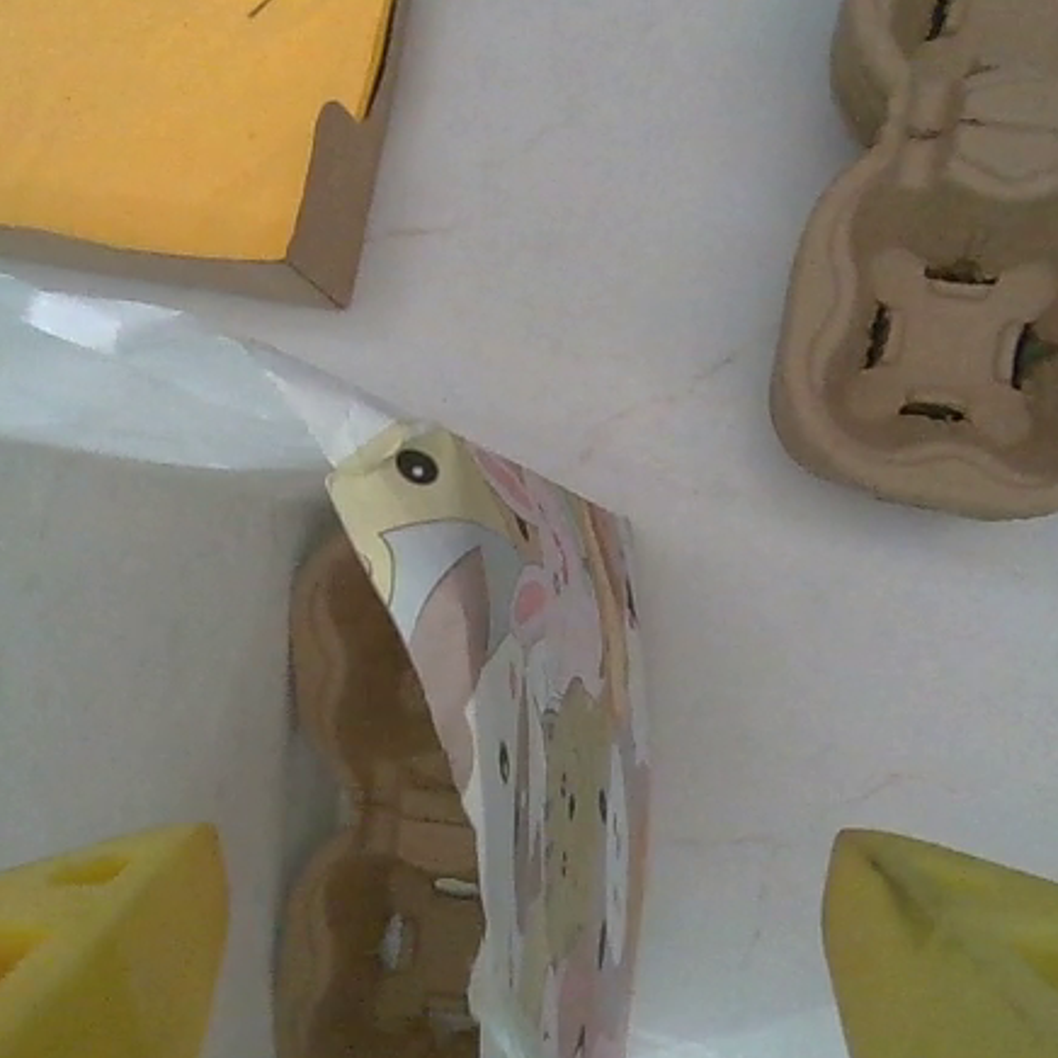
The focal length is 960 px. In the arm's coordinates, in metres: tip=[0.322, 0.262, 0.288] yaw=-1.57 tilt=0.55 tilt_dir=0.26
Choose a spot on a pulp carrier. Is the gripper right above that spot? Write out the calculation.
Pulp carrier: pixel (370, 923)
Where the gripper would land: (634, 668)
Error right in the picture ~ -0.099 m
Error up in the picture ~ -0.098 m
Picture right, in the arm's axes = (cos(yaw), sin(yaw)) = (cos(-1.57), sin(-1.57)) = (0.001, -1.000)
Picture up, in the arm's axes = (-sin(yaw), cos(yaw)) = (1.000, 0.001)
Move = error right * picture right + error up * picture up = -0.099 * (0.001, -1.000) + (-0.098) * (1.000, 0.001) = (-0.098, 0.099) m
New position = tip + move = (0.322, 0.262) + (-0.098, 0.099) = (0.224, 0.361) m
Length of the move = sqrt((-0.098)**2 + 0.099**2) = 0.139 m
Lined up (within 0.02 m)? 0.139 >= 0.02, so no
